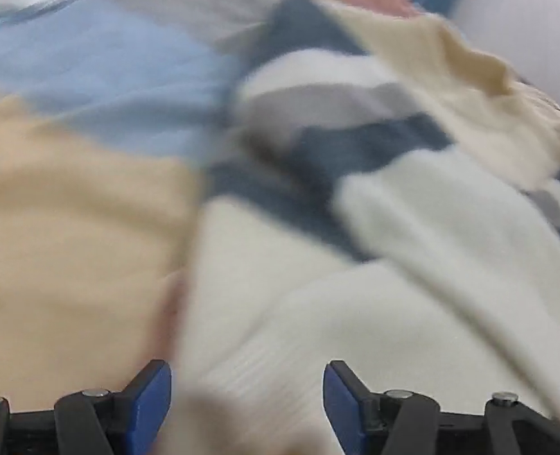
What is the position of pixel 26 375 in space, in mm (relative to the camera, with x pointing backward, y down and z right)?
(-161, 56, -96)

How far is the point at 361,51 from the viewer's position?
14.29 inches

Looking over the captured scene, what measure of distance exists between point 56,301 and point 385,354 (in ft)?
0.46

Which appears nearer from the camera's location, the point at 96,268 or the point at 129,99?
the point at 96,268

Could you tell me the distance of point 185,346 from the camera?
17.6 cm

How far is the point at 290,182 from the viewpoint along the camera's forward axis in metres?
0.26

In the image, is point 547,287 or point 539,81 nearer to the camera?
point 547,287

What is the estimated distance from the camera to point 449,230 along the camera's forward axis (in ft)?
0.94

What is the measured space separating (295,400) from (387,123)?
208mm

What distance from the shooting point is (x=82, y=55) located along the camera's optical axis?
31.1 centimetres

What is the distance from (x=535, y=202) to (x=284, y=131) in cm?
26.6

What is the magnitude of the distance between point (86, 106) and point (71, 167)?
57 millimetres

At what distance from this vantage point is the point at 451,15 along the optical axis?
6.304ft

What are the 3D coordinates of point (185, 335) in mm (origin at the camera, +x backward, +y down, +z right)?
(-180, 41, -36)

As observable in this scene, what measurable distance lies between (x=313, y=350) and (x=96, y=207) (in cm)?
12.4

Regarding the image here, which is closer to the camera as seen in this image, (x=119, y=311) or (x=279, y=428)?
(x=279, y=428)

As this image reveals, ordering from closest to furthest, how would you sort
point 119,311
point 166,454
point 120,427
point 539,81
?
1. point 120,427
2. point 166,454
3. point 119,311
4. point 539,81

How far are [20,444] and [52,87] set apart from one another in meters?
0.26

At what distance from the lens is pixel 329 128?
0.932ft

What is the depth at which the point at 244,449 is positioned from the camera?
156 millimetres

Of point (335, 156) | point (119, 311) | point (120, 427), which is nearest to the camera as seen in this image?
point (120, 427)

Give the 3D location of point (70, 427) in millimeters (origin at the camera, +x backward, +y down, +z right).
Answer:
(-81, 38, -40)

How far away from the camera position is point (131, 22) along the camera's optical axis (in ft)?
1.18
